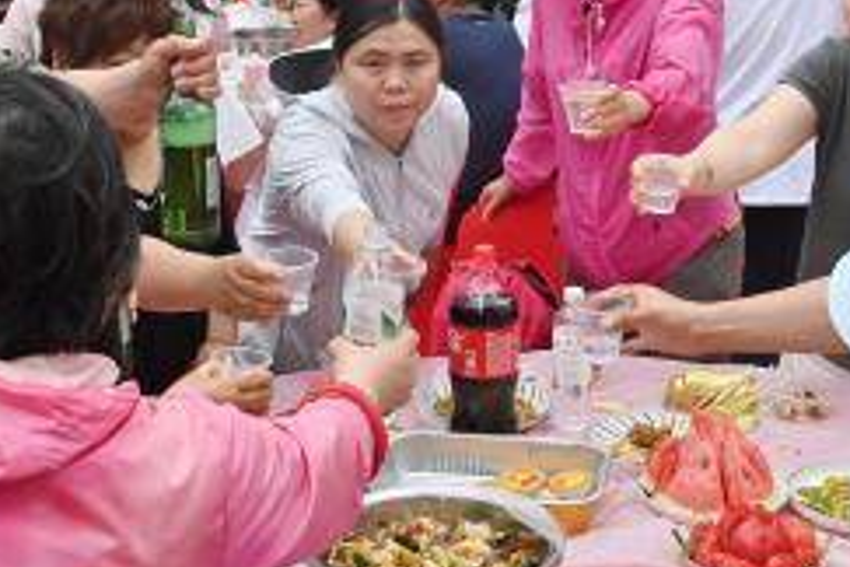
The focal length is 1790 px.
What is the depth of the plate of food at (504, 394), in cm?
332.4
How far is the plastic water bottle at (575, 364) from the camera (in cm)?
326.0
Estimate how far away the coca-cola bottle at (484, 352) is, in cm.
311.5
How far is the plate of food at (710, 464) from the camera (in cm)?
293.0
